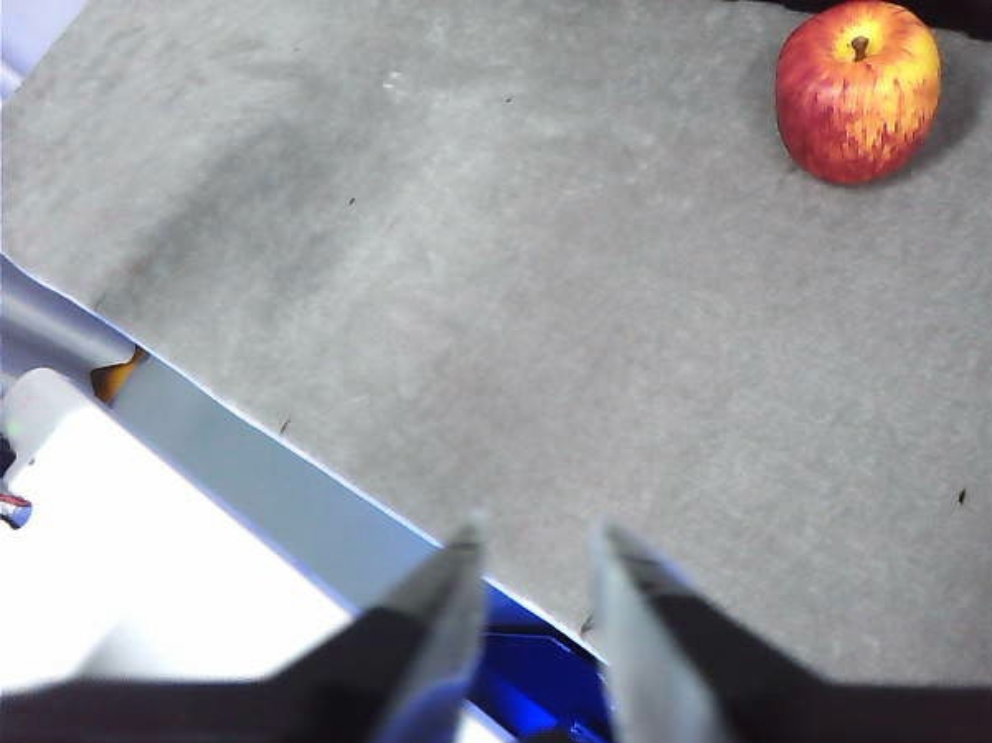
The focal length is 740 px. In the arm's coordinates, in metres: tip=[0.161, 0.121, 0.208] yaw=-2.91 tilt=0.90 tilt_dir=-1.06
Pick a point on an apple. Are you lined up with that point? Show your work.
Apple: pixel (855, 86)
Where the gripper would land if lowered vertically: (695, 679)
Error right in the image: about 0.096 m
Error up in the image: about 0.222 m
Image right, in the arm's axes = (cos(yaw), sin(yaw)) = (cos(-2.91), sin(-2.91)) = (-0.973, -0.230)
Image up, in the arm's axes = (-sin(yaw), cos(yaw)) = (0.230, -0.973)
Move = error right * image right + error up * image up = 0.096 * (-0.973, -0.230) + 0.222 * (0.230, -0.973) = (-0.042, -0.238) m
New position = tip + move = (0.161, 0.121) + (-0.042, -0.238) = (0.119, -0.117) m
Length of the move = sqrt((-0.042)^2 + (-0.238)^2) = 0.242 m
Lined up (within 0.02 m)? 0.242 >= 0.02, so no
